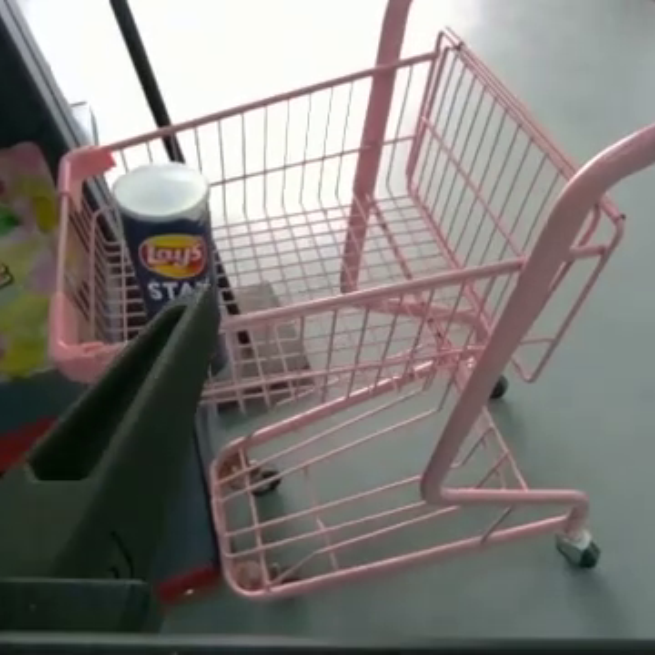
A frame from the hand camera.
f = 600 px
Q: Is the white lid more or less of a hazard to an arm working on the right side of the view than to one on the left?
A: less
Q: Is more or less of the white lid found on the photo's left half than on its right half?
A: more
